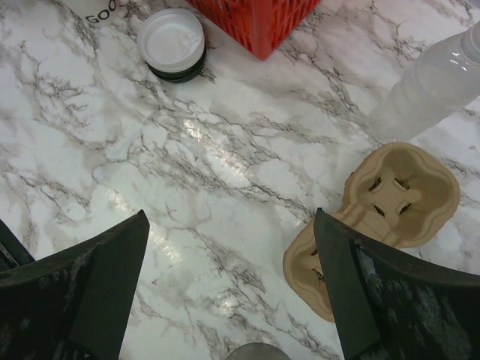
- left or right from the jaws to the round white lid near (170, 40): left
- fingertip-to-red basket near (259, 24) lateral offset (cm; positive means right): 2.8
